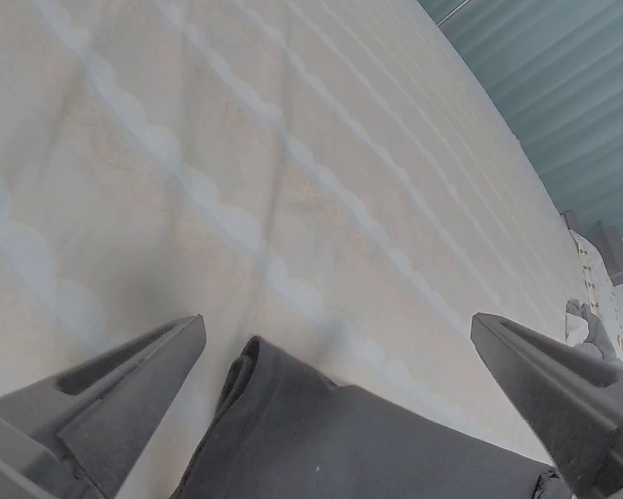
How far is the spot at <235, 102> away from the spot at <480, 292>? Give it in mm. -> 303
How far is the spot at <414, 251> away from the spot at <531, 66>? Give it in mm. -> 1405
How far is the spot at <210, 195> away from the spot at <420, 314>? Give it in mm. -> 174
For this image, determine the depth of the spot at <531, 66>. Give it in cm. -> 93.0
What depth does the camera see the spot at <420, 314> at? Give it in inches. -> 8.6
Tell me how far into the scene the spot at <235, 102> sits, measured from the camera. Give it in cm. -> 16.8
